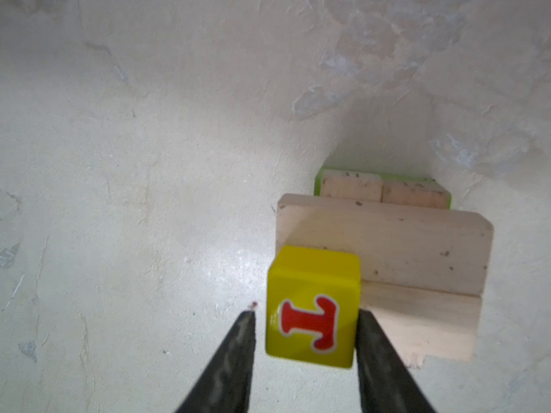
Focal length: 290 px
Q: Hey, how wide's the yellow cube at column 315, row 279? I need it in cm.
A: 2.8 cm.
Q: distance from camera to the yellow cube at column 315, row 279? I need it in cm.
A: 9.0 cm.
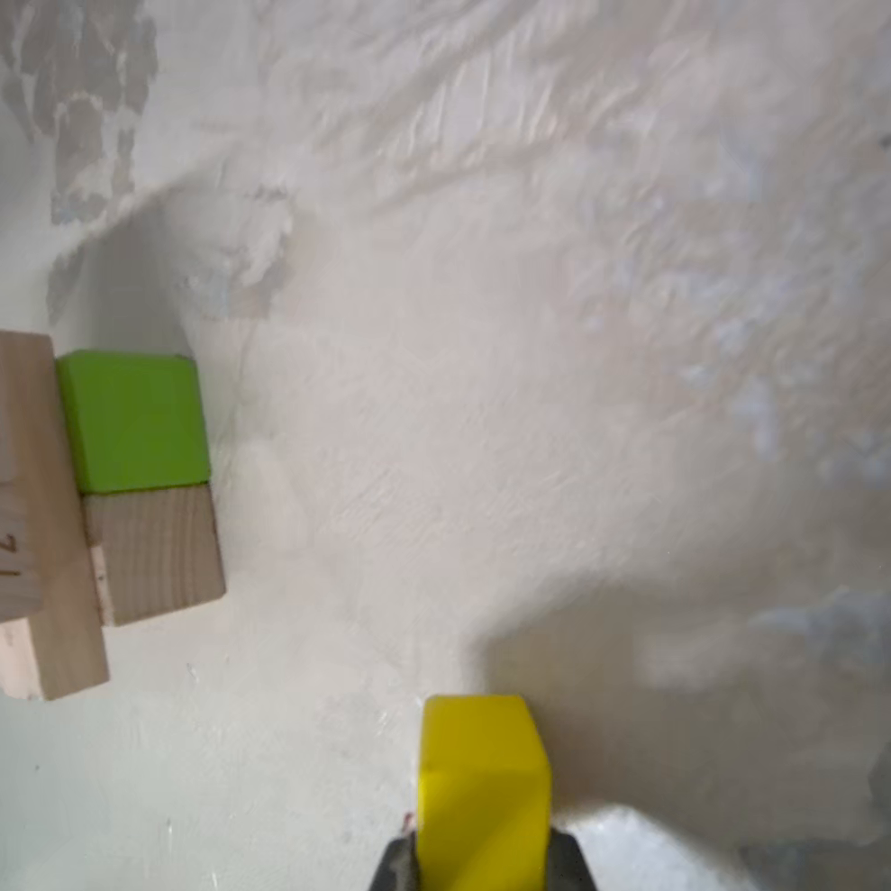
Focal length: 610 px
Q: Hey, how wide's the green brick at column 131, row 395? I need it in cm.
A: 3.0 cm.
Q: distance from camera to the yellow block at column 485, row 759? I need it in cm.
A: 9.0 cm.
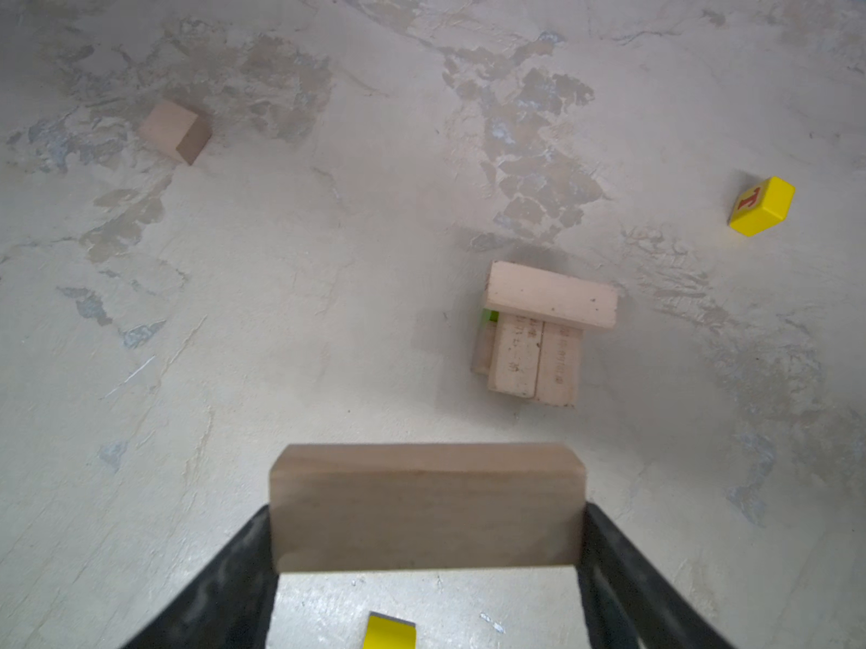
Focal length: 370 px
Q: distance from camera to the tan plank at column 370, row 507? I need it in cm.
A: 8.6 cm.
